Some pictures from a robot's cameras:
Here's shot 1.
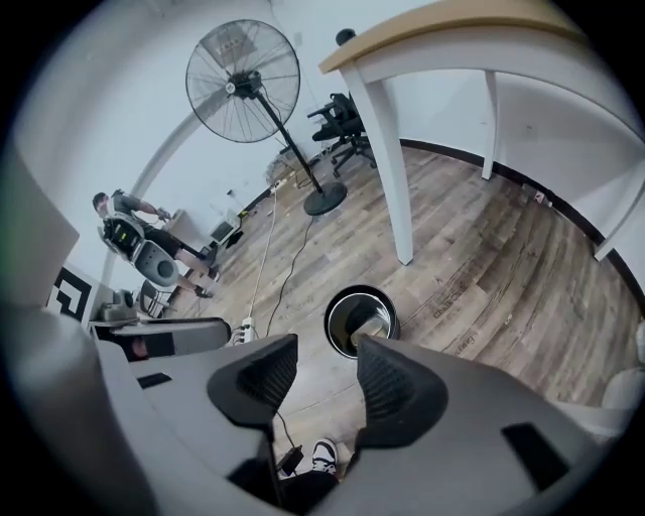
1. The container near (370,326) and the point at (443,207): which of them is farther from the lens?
The point at (443,207).
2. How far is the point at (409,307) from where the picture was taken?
624 millimetres.
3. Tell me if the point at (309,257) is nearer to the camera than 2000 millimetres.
Yes.
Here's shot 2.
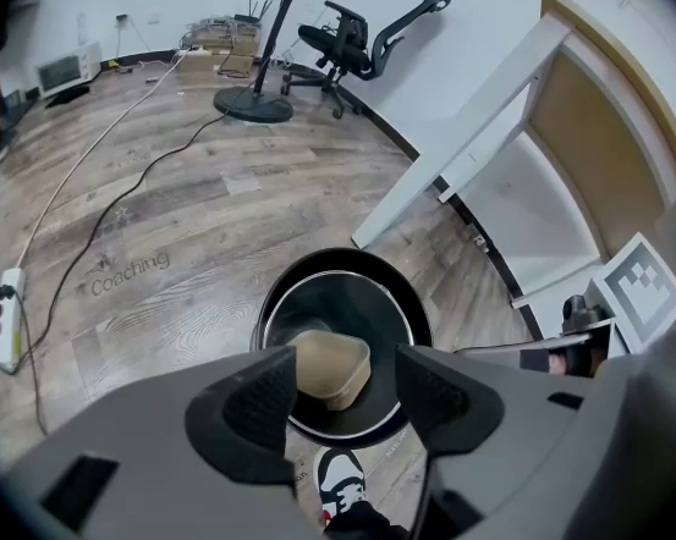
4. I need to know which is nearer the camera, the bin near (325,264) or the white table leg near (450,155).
The bin.
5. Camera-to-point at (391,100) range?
1235 millimetres.
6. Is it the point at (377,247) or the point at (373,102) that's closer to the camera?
The point at (377,247).
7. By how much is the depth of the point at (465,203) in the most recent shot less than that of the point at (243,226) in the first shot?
917 millimetres.
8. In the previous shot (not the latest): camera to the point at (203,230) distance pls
2149 millimetres.
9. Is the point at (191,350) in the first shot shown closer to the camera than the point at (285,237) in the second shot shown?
Yes.
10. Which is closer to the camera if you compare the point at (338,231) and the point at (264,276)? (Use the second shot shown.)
The point at (264,276).
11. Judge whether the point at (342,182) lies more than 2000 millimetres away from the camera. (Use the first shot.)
No.
